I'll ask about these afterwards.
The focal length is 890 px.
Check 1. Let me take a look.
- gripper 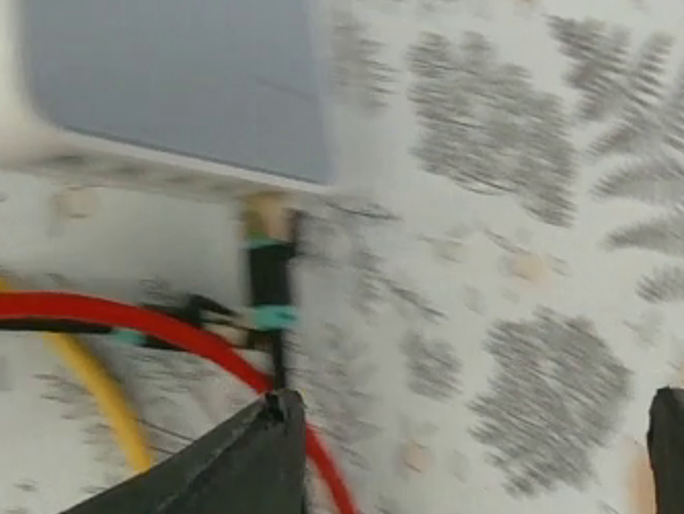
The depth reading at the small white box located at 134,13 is 19.1 cm.
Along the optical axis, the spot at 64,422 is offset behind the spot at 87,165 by 4.5 cm.
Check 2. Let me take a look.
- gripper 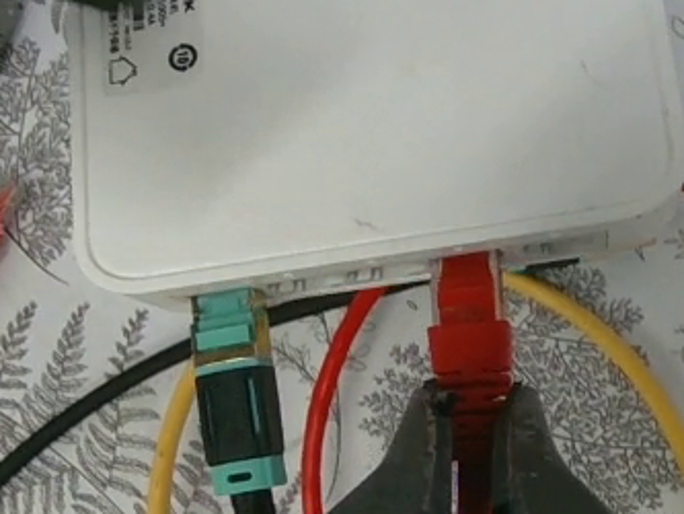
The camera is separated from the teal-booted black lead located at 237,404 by 15.0 cm.
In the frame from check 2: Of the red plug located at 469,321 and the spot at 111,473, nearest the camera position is the red plug located at 469,321.
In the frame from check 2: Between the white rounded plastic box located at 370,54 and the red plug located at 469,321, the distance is 4.6 cm.
